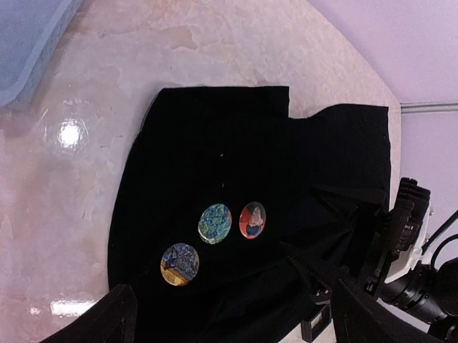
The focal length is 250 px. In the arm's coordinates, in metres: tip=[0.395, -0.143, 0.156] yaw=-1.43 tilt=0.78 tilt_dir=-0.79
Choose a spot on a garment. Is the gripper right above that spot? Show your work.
Garment: pixel (245, 296)
Spot straight below the gripper: (128, 229)
Offset right in the picture ≈ 0.117 m
Offset up in the picture ≈ -0.091 m
Picture right, in the arm's axes = (cos(yaw), sin(yaw)) = (cos(-1.43), sin(-1.43)) = (0.140, -0.990)
Picture up, in the arm's axes = (-sin(yaw), cos(yaw)) = (0.990, 0.140)
Move = offset right × picture right + offset up × picture up = 0.117 × (0.140, -0.990) + (-0.091) × (0.990, 0.140) = (-0.074, -0.129) m
Goal = tip + move = (0.395, -0.143) + (-0.074, -0.129) = (0.321, -0.272) m
Distance to move = √((-0.074)² + (-0.129)²) = 0.149 m
Lined up (within 0.02 m)? 0.149 ≥ 0.02, so no
